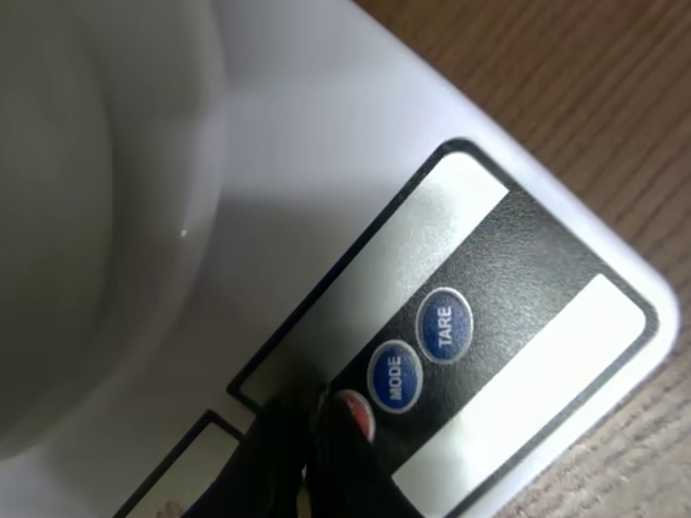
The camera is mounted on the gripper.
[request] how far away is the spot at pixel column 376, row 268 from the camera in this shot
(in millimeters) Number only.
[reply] 91
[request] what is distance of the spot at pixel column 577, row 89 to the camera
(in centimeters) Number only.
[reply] 10.4
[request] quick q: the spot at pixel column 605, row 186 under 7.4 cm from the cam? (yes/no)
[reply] No
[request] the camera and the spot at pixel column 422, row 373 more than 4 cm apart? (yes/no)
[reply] Yes
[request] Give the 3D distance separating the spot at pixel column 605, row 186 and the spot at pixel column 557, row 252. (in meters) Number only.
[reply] 0.027
